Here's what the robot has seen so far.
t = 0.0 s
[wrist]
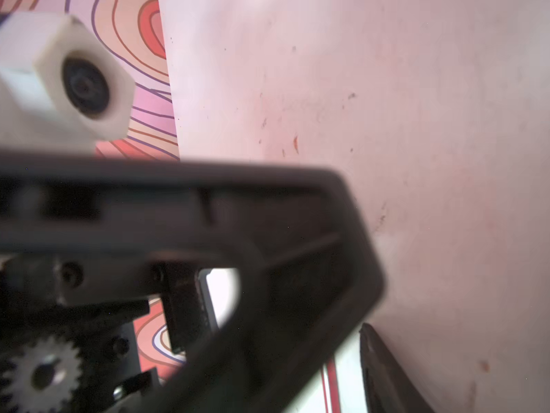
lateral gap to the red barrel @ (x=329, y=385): right 1.0 cm
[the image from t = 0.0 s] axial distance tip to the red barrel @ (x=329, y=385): 0.8 cm
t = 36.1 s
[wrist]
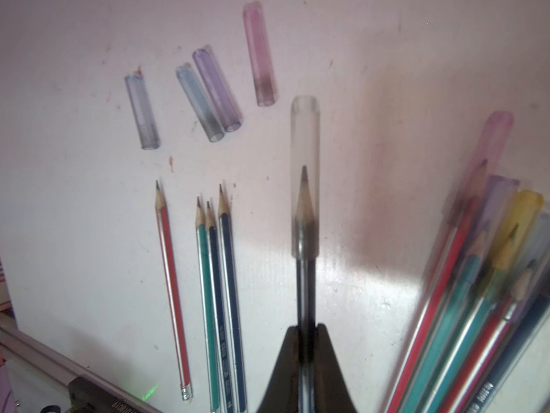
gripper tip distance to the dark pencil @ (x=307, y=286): 2.6 cm
